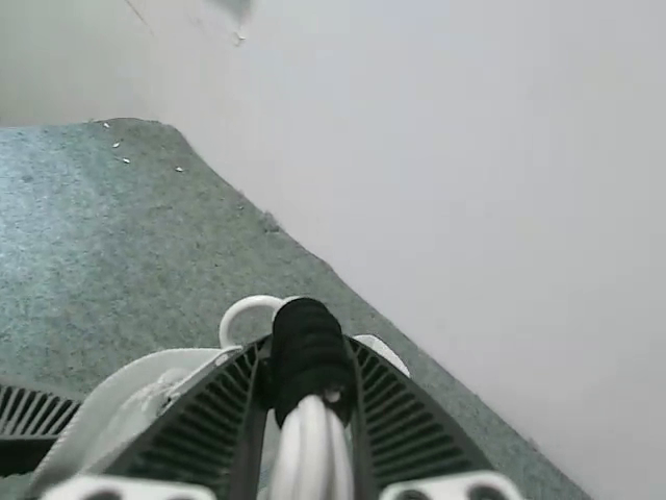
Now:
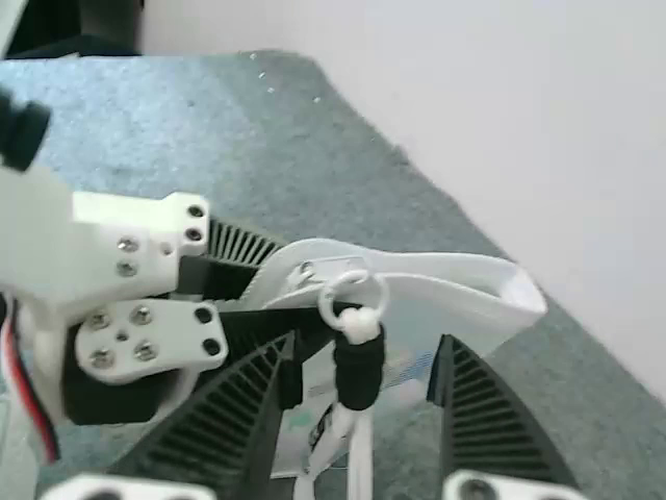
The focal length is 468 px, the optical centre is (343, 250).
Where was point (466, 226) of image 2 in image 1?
[340, 290]
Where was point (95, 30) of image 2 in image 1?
out of view
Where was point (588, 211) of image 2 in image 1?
[447, 269]
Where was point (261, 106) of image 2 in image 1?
[114, 178]
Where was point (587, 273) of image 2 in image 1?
[453, 327]
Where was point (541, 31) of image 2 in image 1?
[387, 106]
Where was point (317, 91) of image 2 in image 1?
[179, 160]
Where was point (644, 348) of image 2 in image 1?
[512, 394]
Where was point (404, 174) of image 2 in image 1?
[274, 241]
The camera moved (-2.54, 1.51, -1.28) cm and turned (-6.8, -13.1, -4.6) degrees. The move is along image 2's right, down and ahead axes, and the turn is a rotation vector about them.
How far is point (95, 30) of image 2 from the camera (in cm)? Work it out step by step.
Match in image 1: out of view, so can't triangulate
Estimated depth ~ 113.6 cm
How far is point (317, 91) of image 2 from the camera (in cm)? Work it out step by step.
Match in image 1: (179, 160)
Lens distortion: small
Without the rotation = (179, 160) rotated by (6.8, 13.1, 4.6) degrees = (299, 98)
Disparity in x = 299 - 317 = -18 px
Pixels from centre = 299 - 343 = -44 px
Depth = (focal length * move right - pixels from centre * move ahead) / disparity = (468 * (-2.54) - (-44) * (-1.28)) / (-18) = (-1188.72 - 56.32) / (-18) = -1245.04 / (-18) = 69.2 cm
